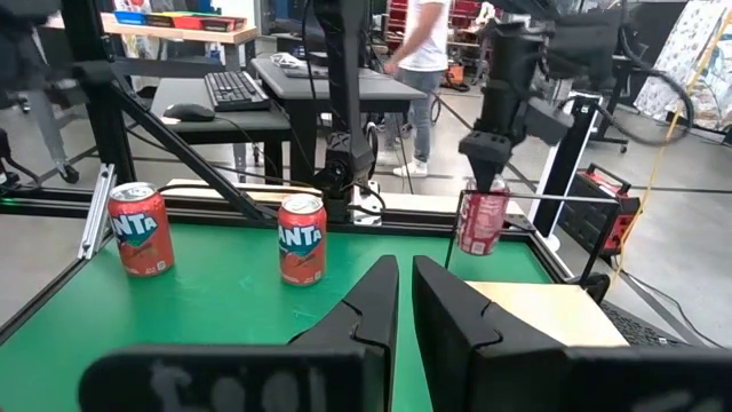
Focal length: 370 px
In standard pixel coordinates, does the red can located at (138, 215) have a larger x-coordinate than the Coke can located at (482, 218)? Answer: No.
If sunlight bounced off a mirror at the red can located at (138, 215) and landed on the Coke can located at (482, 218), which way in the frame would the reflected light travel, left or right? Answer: Right.
